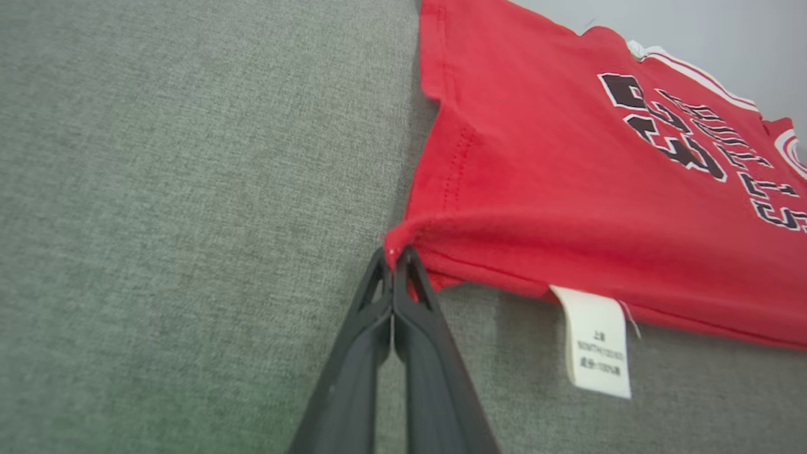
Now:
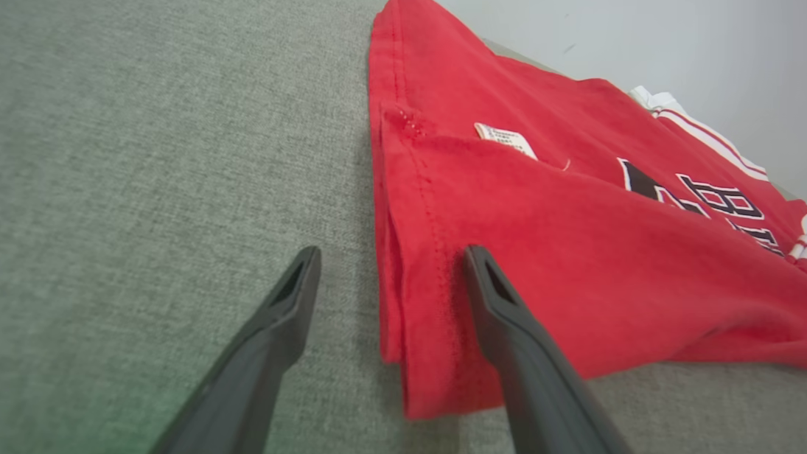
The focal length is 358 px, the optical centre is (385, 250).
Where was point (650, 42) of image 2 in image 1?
[673, 8]
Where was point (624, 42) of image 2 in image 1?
[647, 10]
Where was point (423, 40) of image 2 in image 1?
[462, 3]
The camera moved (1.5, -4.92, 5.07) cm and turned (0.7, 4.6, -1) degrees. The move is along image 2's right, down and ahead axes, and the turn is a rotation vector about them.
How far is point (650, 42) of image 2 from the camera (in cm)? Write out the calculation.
Same point in image 1: (673, 8)
Lens distortion: too large to triangulate
Estimated depth ≈ 49.1 cm
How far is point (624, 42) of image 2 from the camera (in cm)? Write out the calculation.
Same point in image 1: (647, 10)
Lens distortion: too large to triangulate
Estimated depth ≈ 49.3 cm
